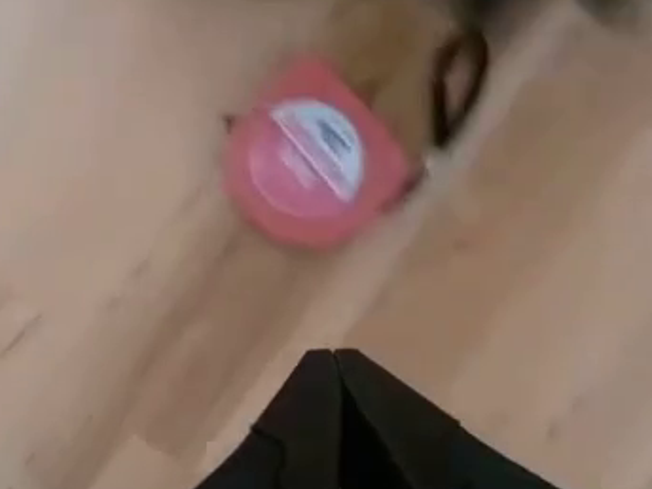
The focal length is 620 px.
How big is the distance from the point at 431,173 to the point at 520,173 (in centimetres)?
3.6

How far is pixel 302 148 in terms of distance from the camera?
0.227 meters

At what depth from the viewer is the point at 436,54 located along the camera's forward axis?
0.812 feet

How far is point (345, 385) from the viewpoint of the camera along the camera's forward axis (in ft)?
0.292

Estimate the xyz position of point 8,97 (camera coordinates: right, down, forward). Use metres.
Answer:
(-0.121, -0.056, 0.227)

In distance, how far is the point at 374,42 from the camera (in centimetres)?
24.5

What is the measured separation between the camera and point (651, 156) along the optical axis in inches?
10.12

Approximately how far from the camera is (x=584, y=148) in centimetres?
25.4

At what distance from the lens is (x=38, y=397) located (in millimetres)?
226

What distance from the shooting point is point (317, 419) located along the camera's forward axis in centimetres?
7.6

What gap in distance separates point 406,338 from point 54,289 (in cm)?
13.8

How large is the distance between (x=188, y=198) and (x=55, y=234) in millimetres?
53

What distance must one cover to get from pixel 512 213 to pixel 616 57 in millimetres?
74

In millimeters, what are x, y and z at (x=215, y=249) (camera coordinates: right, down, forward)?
(-43, 2, 236)

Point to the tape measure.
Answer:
(315, 162)
